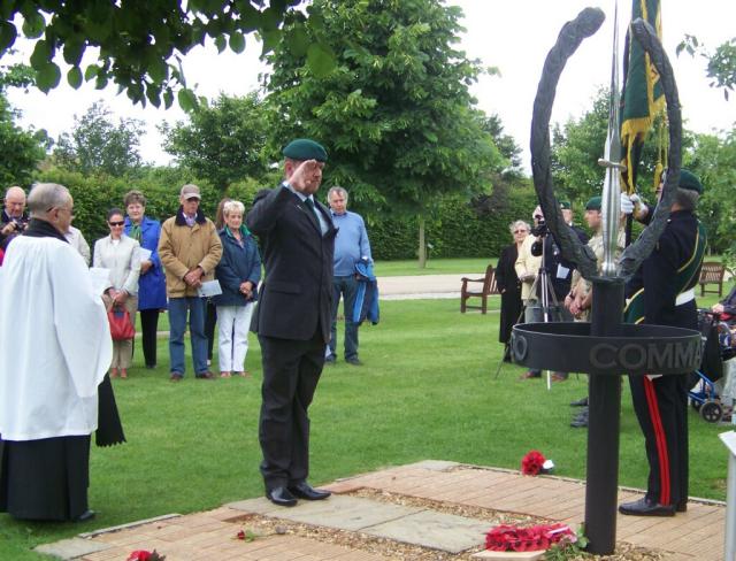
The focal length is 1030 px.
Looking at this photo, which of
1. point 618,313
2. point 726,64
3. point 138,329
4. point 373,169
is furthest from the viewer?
point 373,169

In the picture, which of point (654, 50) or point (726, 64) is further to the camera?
point (726, 64)

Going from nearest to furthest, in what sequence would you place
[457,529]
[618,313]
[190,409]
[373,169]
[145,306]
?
[618,313], [457,529], [190,409], [145,306], [373,169]

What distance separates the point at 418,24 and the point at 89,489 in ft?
50.2

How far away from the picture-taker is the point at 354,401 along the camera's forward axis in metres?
10.7

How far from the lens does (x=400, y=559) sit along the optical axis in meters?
5.48

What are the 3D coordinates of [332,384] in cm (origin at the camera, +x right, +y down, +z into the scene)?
(-40, 120, 1183)

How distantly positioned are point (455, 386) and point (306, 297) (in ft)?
17.6

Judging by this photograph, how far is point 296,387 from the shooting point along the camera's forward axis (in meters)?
6.84

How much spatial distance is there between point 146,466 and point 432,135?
14417 mm

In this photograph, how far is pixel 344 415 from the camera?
9930 mm

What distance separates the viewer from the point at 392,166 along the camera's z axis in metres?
22.0

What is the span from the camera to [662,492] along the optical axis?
20.3 feet

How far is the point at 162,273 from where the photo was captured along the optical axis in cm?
1313

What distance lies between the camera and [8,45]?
5.18 m

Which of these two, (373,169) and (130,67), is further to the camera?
(373,169)

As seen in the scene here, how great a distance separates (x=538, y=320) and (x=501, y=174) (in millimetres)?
64013

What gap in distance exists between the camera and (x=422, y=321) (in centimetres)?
2031

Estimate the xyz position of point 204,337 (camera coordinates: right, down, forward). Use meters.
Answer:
(-2.01, 0.70, 12.56)

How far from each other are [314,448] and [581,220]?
42.1 m

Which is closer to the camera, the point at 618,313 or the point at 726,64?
the point at 618,313

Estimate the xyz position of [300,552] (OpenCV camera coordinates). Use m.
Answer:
(-0.37, 1.48, 5.59)

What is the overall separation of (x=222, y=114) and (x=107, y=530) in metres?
40.8
